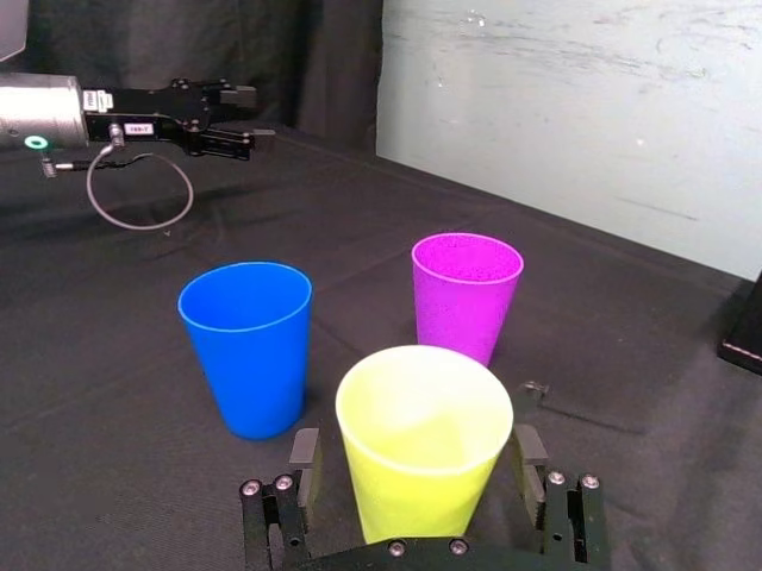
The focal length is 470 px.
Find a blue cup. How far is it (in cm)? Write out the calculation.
Position in the image: (244, 312)
Opposite edges: (232, 265), (296, 422)
Size in pixels = √((296 - 232)² + (422 - 265)²) = 170 px
Physical size ≈ 9.3 cm
Depth = focal length · physical size / size in pixels = 470 · 9.3 / 170 = 25.7 cm
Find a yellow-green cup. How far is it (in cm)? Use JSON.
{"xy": [424, 413], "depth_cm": 20.3}
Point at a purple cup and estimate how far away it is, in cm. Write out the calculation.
Position in the image: (469, 320)
Opposite edges: (413, 276), (508, 308)
Size in pixels = √((508 - 413)² + (308 - 276)²) = 100 px
Physical size ≈ 5.6 cm
Depth = focal length · physical size / size in pixels = 470 · 5.6 / 100 = 26.3 cm
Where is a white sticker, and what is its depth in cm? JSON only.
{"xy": [131, 127], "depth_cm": 38.5}
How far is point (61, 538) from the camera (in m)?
0.205
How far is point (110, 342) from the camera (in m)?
0.322
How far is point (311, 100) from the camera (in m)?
0.949
